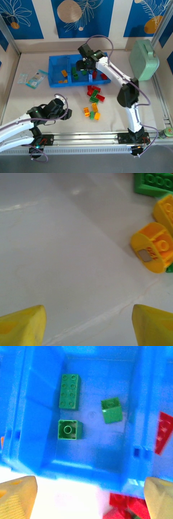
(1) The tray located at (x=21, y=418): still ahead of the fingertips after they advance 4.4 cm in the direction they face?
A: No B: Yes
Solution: B
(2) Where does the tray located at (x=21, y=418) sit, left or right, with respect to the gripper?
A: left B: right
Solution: A
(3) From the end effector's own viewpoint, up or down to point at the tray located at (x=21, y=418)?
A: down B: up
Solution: B
